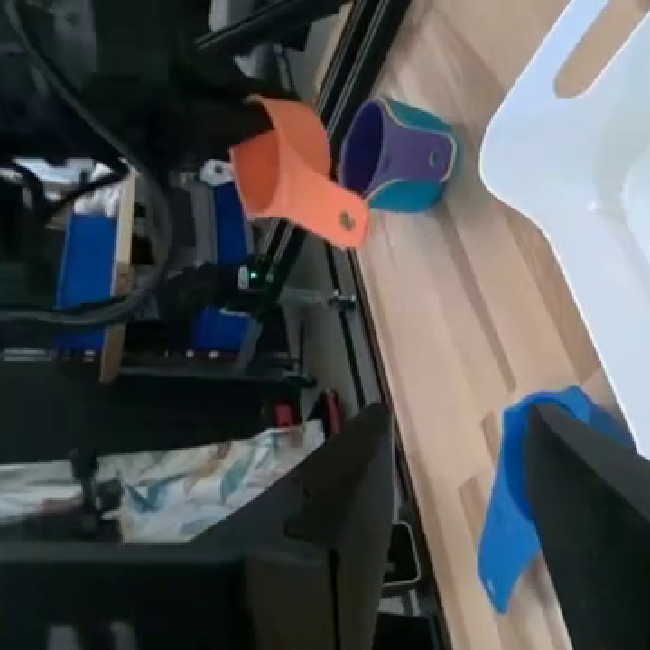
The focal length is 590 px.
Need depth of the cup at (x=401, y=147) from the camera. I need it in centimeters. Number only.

40.4

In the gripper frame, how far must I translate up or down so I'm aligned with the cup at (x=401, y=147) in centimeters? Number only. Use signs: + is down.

-3.2

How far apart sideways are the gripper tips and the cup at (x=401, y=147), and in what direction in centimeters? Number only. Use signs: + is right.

-1.6

